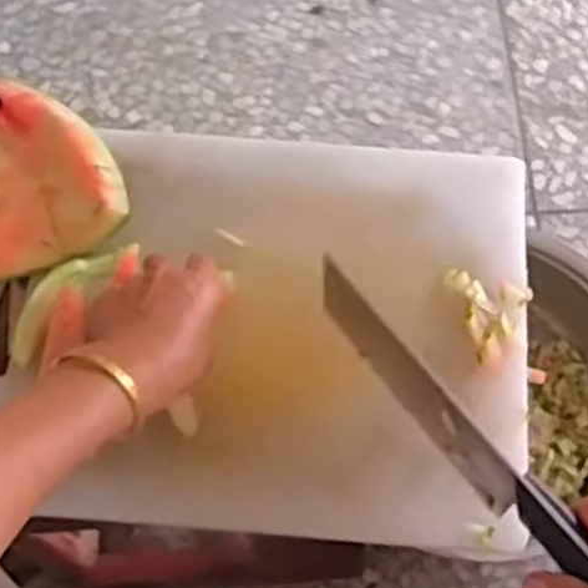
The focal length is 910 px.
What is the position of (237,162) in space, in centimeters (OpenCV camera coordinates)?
(-4.3, -9.9, 69.7)

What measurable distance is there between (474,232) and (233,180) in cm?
18.3

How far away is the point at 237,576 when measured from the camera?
37.44 inches

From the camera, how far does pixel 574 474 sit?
0.928 m

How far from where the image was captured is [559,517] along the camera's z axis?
0.461 m

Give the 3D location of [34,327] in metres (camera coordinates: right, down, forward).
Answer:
(-0.173, 0.022, 0.615)

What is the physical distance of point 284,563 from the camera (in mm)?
952

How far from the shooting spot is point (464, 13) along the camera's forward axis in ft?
4.212

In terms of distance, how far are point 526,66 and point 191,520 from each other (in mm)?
895

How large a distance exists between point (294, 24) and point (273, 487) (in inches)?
33.58

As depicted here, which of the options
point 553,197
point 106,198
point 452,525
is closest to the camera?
point 452,525

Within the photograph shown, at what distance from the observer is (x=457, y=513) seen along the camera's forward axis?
56.2cm

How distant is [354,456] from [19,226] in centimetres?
29.2

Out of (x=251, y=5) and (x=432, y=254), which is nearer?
(x=432, y=254)

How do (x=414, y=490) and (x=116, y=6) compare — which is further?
(x=116, y=6)

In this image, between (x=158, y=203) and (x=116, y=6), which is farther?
(x=116, y=6)

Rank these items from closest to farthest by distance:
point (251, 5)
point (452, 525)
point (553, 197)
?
point (452, 525) → point (553, 197) → point (251, 5)

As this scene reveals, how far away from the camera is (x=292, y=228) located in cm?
67.0

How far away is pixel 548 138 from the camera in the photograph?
47.21 inches

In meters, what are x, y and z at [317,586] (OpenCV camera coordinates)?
(0.024, 0.308, 0.953)

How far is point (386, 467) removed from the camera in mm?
577

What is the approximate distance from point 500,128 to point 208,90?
391 millimetres

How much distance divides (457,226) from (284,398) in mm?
179
